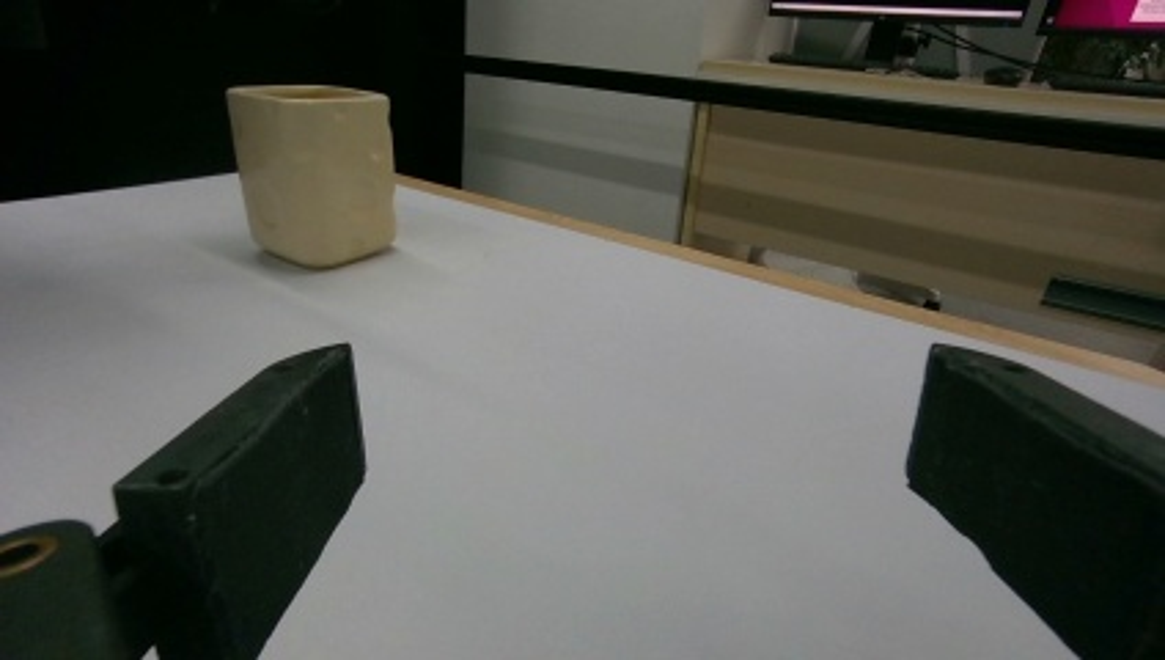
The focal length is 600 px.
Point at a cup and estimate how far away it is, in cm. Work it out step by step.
Position in the image: (314, 171)
Edge pixels: (240, 177), (394, 177)
Size in the image = 394 - 240 = 154 px
True size ≈ 9.8 cm
Depth = focal length · true size / size in the image = 600 · 9.8 / 154 = 38.2 cm
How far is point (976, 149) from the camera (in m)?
1.204
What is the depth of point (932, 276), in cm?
135.4
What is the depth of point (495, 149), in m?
1.845
